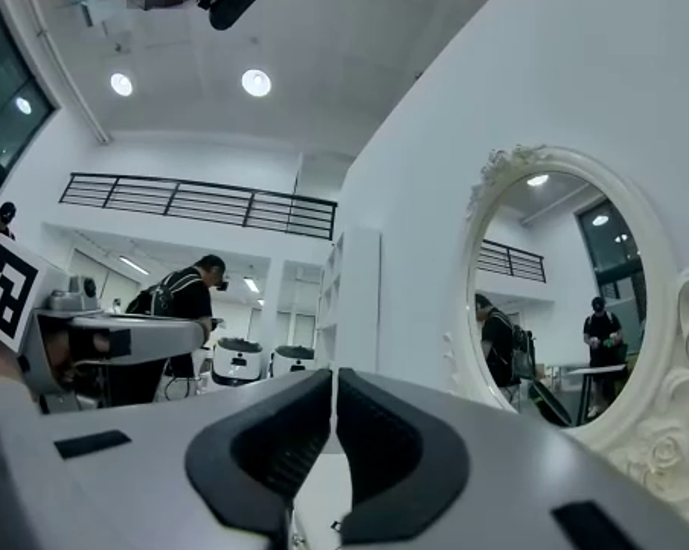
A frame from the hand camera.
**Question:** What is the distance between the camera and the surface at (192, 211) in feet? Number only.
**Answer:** 11.5

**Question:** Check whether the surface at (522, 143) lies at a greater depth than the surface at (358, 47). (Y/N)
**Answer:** N

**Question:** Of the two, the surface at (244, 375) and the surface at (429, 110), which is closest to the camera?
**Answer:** surface at (429, 110)

